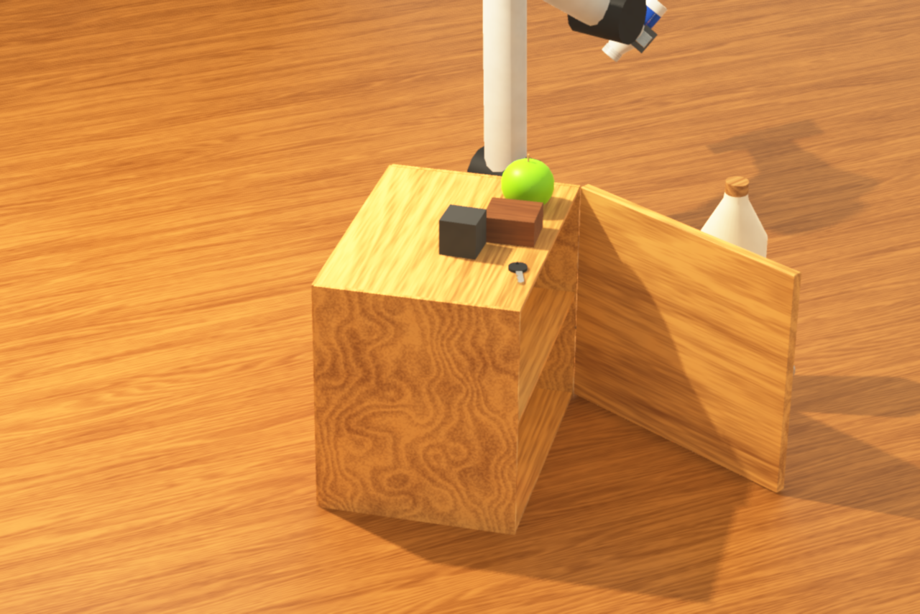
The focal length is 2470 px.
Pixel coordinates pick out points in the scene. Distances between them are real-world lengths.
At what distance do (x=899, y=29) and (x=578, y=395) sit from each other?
4.817ft

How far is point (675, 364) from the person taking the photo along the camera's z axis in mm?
3146

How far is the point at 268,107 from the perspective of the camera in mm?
4142

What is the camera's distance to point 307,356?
11.136 ft

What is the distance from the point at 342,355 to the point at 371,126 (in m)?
1.182

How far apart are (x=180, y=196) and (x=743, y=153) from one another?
0.909 meters

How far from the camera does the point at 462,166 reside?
394.2cm

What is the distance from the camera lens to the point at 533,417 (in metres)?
3.246

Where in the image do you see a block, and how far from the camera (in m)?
(514, 221), 2.998 m

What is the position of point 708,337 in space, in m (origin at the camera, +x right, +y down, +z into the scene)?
(0.310, 0.038, 3.088)

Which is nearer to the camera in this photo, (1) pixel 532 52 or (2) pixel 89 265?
(2) pixel 89 265

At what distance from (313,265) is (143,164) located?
0.452 metres

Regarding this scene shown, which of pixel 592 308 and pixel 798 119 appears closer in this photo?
pixel 592 308

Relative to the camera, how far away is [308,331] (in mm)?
3459

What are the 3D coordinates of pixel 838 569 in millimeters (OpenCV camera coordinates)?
(452, 313, 2951)

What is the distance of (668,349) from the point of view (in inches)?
123.89

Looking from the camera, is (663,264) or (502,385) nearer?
(502,385)

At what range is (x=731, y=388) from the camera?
3.089 m
